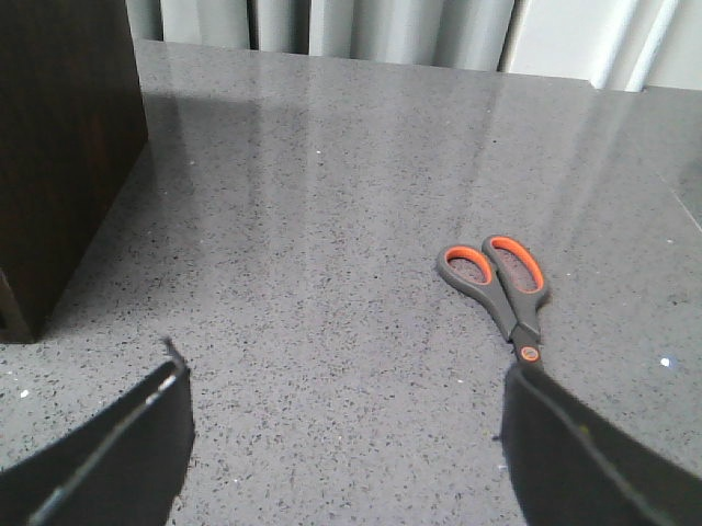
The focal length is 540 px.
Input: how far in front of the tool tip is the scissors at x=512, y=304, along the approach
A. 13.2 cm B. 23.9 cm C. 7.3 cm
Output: B
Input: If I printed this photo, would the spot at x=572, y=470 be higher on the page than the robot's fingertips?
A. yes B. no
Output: B
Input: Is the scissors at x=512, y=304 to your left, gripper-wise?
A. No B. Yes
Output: A
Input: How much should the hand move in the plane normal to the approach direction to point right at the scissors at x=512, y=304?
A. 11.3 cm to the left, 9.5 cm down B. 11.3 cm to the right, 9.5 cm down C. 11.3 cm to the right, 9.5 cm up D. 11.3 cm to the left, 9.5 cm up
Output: B
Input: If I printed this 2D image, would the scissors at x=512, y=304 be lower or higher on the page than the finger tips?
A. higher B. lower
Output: A
